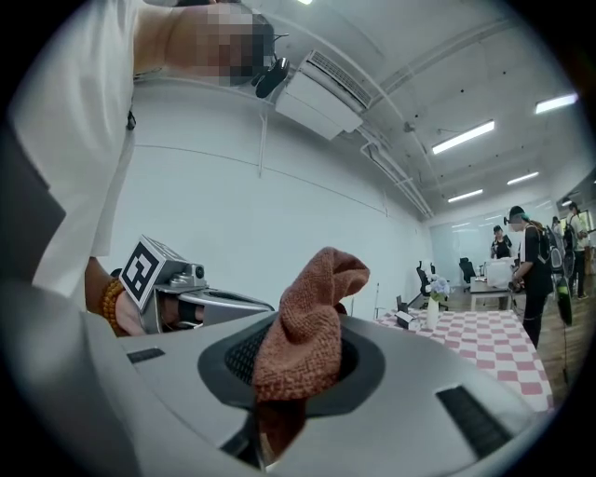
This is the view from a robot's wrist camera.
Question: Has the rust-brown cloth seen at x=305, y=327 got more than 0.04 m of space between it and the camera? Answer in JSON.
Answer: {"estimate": true}

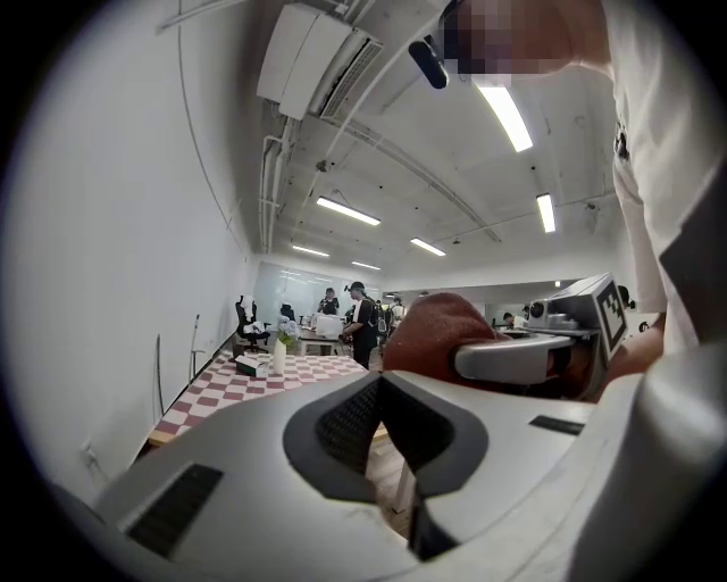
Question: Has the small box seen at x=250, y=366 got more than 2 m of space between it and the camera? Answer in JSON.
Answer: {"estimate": false}

